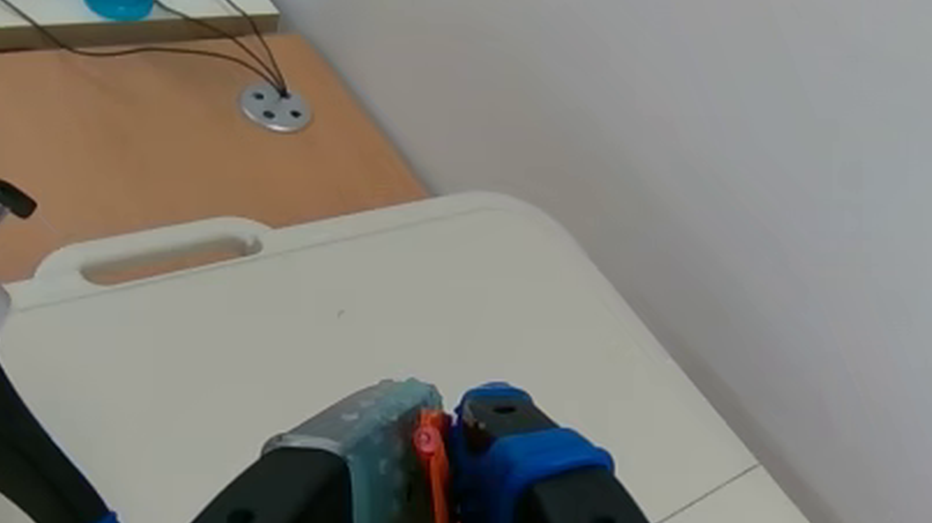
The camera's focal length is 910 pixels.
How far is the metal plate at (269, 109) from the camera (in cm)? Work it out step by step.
True size ≈ 7.1 cm
Edge pixels: (242, 98), (311, 118)
Size in pixels = √((311 − 242)² + (118 − 98)²) = 72 px
Depth = focal length × true size ÷ size in pixels = 910 × 7.1 ÷ 72 = 89.7 cm
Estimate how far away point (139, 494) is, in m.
0.420
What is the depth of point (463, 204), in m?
0.625
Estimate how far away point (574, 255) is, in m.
0.642
